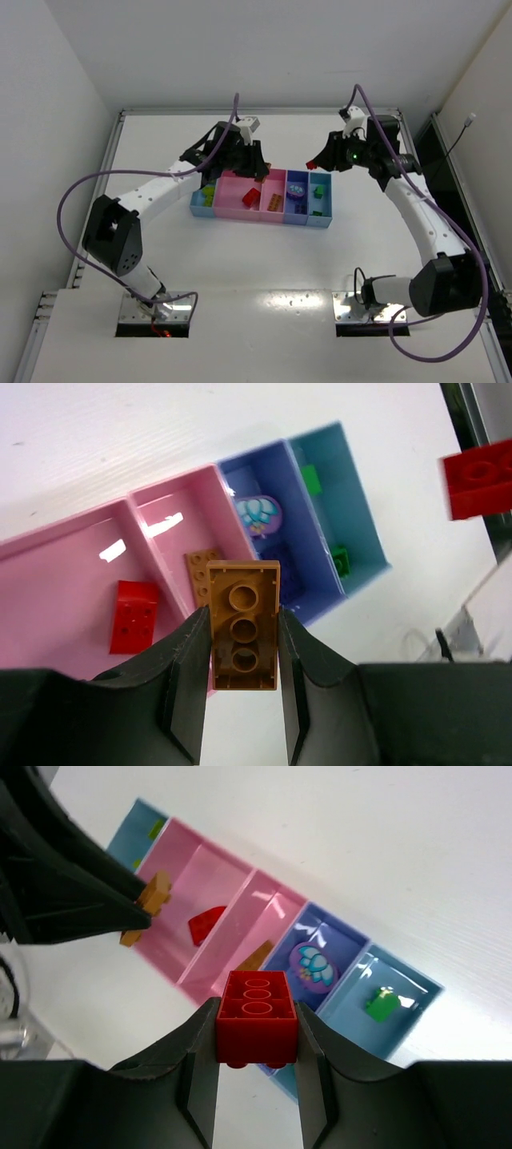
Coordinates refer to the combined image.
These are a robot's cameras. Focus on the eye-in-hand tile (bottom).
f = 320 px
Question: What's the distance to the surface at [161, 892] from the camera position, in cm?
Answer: approximately 24cm

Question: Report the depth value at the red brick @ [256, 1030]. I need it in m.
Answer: approximately 0.12m

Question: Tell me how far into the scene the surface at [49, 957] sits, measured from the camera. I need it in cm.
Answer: approximately 56cm

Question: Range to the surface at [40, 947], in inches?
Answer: approximately 23in

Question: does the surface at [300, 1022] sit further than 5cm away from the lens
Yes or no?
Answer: yes

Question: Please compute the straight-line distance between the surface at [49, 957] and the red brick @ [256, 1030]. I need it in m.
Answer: approximately 0.58m

